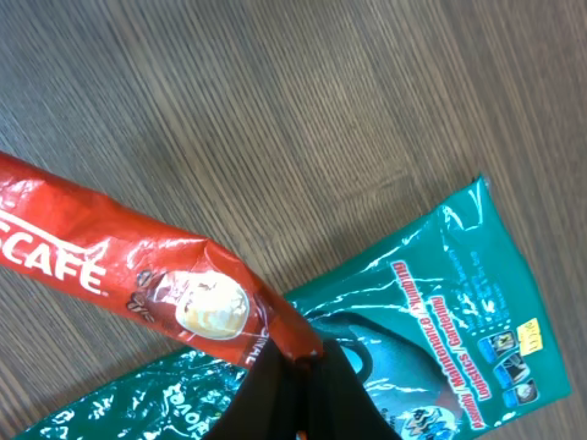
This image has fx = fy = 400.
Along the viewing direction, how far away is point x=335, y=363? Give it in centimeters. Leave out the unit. 7.8
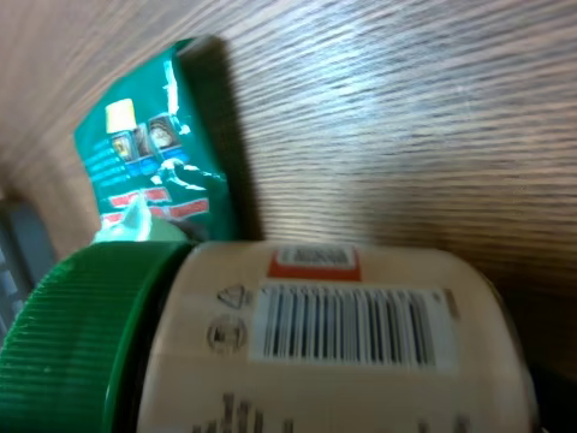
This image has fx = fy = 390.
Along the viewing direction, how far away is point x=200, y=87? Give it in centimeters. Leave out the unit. 15.3
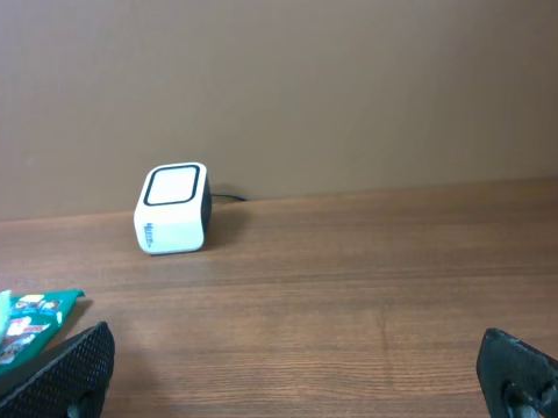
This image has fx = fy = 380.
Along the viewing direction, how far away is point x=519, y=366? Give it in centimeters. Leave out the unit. 7.6
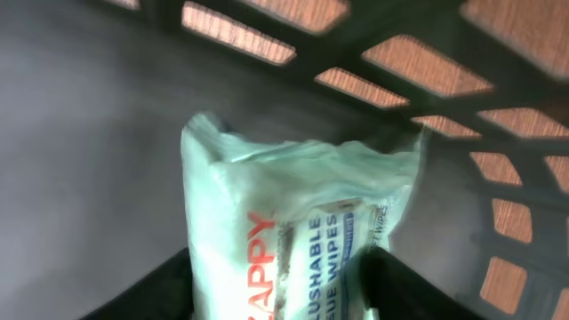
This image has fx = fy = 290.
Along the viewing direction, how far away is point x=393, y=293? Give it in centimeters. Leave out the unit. 7.4
